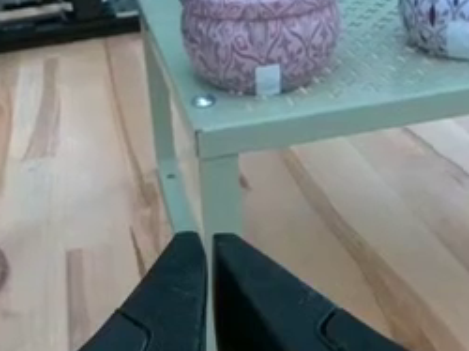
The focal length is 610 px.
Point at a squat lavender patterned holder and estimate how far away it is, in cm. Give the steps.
Position in the image: (261, 4)
Opposite edges: (182, 27), (338, 27)
Size in the image = 338 − 182 = 156 px
Actual size ≈ 5.9 cm
Distance from the camera = focal length × actual size ÷ size in the image = 610 × 5.9 ÷ 156 = 23.1 cm
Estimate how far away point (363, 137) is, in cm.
46.2
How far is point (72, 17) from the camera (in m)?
0.739
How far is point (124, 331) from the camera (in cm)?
7.0
